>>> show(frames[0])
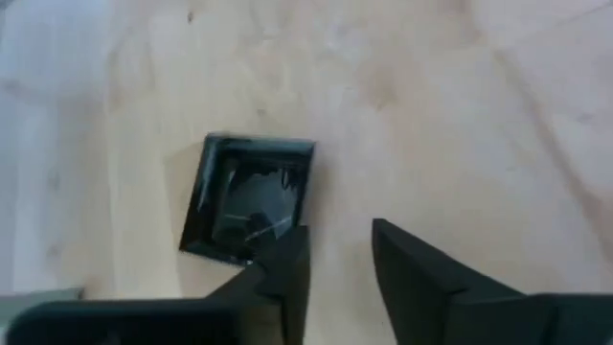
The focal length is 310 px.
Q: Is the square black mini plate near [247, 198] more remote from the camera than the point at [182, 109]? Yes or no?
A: No
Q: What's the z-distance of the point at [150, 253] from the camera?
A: Its depth is about 17.7cm.
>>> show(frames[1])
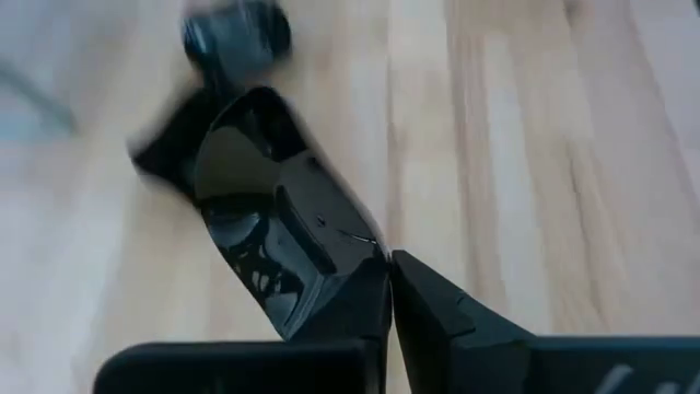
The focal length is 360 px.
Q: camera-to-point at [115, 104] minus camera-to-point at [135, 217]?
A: The point at [115, 104] sits 4.3cm further back.
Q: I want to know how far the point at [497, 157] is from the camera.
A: About 23.9cm from the camera.
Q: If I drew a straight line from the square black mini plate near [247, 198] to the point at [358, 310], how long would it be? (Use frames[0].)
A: That's roughly 7.3cm.
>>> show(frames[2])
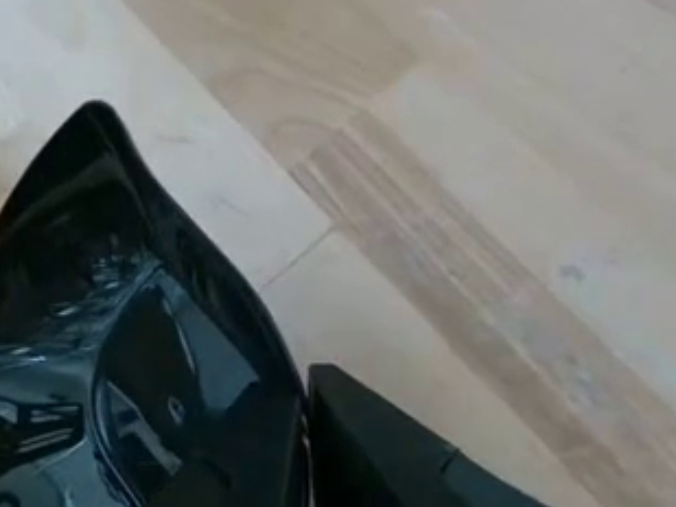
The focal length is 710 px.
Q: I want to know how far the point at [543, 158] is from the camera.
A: It's about 17.1cm away.
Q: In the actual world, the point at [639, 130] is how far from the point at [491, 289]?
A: Approximately 4.9cm.
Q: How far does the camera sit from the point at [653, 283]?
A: About 15.7cm from the camera.
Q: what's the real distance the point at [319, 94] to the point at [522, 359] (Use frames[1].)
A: 26.2cm
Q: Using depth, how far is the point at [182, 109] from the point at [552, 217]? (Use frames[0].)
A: It's about 19.4cm.
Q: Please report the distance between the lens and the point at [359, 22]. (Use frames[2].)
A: It's 19.5cm away.
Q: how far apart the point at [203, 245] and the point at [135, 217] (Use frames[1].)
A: About 6.1cm.
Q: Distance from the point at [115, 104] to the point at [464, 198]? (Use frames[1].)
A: Roughly 29.2cm.
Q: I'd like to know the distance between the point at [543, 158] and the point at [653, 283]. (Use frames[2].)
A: Around 3.6cm, point to point.
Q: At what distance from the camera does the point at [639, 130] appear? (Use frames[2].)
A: It's about 17.0cm away.
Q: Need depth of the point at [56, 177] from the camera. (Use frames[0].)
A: Estimated at 21.9cm.
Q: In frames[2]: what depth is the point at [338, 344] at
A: The camera is 16.5cm from the point at [338, 344].
